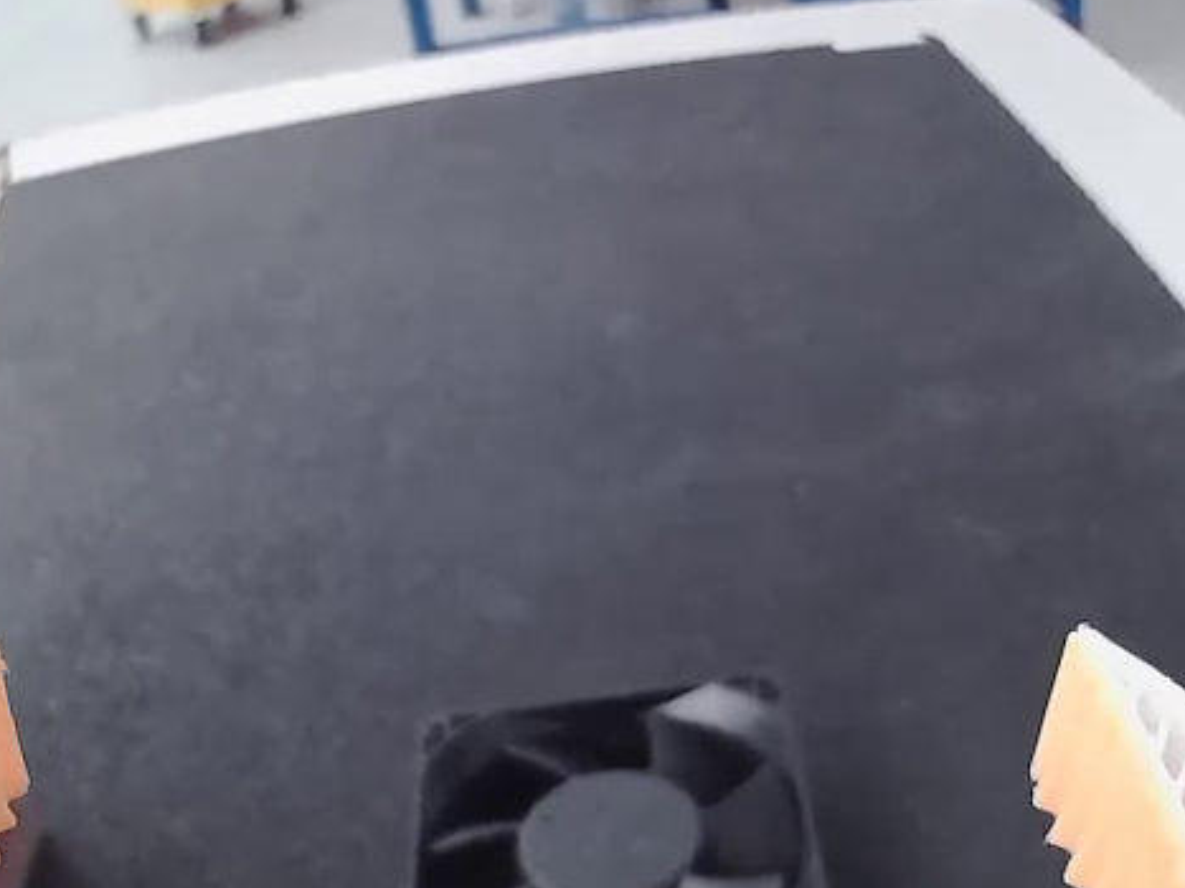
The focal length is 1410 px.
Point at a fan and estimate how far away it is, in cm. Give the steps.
Position in the image: (615, 846)
Edge pixels: (416, 871), (810, 816)
Size in pixels = sqrt((810 - 416)**2 + (871 - 816)**2) = 398 px
Physical size ~ 9.1 cm
Distance from the camera = focal length * physical size / size in pixels = 1410 * 9.1 / 398 = 32.2 cm
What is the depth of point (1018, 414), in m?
0.48
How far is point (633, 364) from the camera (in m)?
0.56
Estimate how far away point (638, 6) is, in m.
3.49
